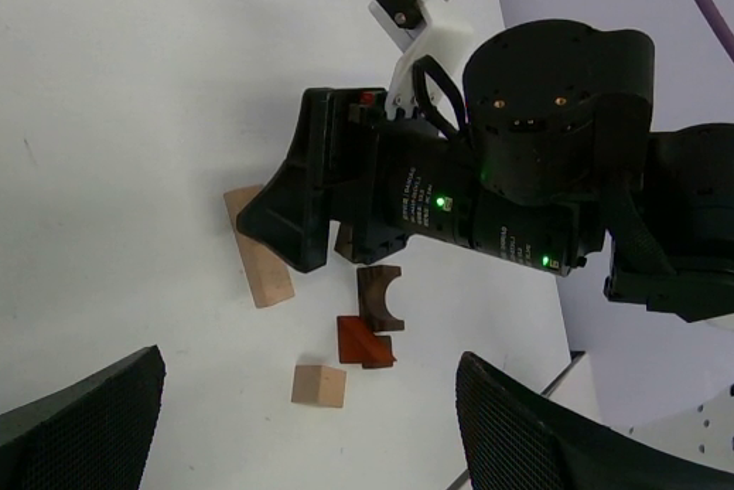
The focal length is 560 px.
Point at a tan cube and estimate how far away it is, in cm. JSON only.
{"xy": [318, 384], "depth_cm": 42.4}
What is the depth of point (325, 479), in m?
0.459
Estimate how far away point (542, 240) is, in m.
0.265
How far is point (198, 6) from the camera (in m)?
0.408
